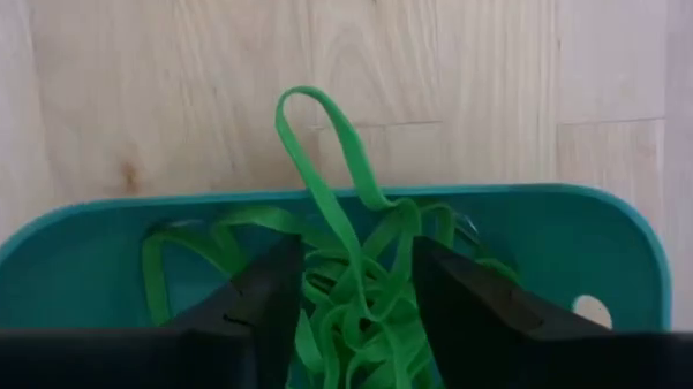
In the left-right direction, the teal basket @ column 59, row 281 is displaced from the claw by seven centimetres to the left.
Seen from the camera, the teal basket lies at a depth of nine centimetres.
